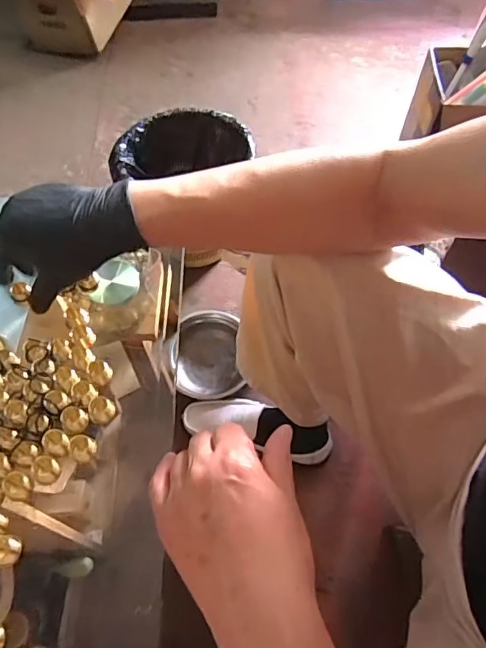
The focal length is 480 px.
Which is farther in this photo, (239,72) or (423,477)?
(239,72)

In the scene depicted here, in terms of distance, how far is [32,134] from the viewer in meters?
1.341

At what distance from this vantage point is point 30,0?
1.388 m

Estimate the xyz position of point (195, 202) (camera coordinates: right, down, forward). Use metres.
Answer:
(-0.038, -0.095, 0.377)

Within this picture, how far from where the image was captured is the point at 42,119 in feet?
4.510

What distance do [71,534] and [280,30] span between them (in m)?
1.747

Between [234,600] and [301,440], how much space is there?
0.556 meters

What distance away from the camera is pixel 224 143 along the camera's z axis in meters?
1.029

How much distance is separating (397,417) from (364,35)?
1612 mm

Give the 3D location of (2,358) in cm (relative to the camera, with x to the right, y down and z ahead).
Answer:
(-20.9, 3.1, 41.2)

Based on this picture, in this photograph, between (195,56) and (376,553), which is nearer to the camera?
(376,553)

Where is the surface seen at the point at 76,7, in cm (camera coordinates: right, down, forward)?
(-48.6, -91.9, 138.2)

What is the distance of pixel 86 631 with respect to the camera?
702mm

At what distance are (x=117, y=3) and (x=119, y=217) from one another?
136.8 centimetres

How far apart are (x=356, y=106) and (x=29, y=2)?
101.2 cm

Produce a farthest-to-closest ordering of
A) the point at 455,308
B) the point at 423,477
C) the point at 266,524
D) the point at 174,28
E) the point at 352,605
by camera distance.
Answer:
the point at 174,28 > the point at 352,605 > the point at 423,477 > the point at 455,308 > the point at 266,524

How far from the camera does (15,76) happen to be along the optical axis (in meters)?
1.545

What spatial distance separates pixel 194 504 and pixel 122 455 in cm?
61.6

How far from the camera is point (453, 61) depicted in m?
1.121

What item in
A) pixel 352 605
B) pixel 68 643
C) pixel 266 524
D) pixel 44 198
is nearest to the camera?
pixel 266 524

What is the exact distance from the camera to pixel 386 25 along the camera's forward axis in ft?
5.577

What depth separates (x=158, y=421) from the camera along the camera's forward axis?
0.926m
